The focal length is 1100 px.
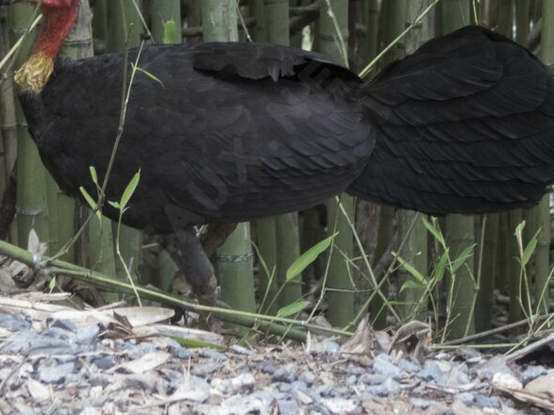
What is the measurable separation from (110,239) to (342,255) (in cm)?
68

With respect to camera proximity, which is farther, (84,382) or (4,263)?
(4,263)

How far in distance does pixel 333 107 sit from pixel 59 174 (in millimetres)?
738

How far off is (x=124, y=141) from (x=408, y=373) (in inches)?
40.5

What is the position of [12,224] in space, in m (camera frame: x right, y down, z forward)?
(-0.88, 0.06, 3.65)

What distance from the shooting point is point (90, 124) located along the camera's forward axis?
278 centimetres

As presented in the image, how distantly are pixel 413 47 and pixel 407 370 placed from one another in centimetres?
117

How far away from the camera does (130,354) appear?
2.01 m

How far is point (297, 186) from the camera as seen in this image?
2.84 m

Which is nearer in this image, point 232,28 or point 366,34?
point 232,28

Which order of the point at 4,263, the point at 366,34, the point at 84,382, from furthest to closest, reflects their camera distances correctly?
the point at 366,34, the point at 4,263, the point at 84,382

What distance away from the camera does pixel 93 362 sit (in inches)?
76.5

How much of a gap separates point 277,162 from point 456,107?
51cm

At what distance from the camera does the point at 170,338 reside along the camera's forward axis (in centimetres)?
216

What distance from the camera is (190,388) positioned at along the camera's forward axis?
1887mm

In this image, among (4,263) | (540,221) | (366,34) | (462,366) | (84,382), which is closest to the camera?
(84,382)

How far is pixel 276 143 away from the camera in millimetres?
2792

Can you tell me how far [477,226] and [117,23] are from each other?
190 centimetres

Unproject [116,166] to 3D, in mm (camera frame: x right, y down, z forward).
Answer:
(-404, -103, 2758)

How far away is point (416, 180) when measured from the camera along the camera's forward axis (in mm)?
2973

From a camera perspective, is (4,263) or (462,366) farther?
(4,263)

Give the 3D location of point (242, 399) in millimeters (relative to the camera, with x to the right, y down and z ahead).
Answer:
(-60, 326, 1876)

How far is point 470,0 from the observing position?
3.39 metres
